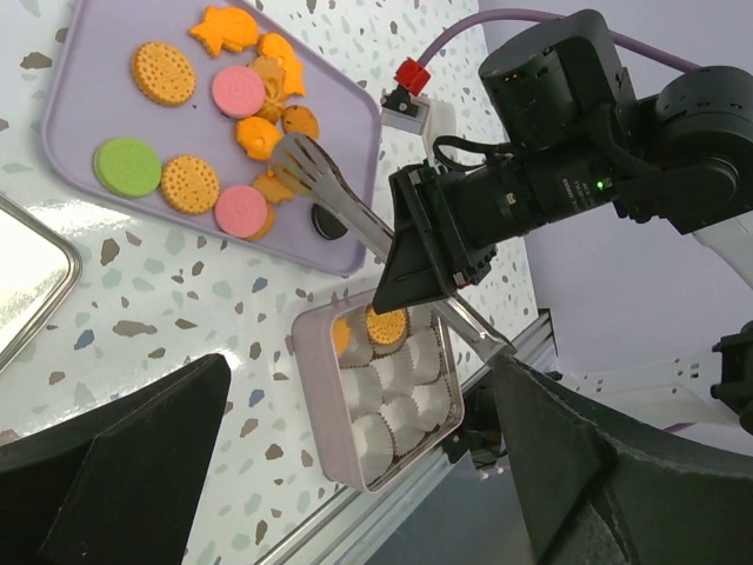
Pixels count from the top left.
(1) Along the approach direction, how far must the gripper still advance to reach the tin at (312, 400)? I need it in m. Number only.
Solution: 0.136
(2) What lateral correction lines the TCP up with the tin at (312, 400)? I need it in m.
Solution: left: 0.061
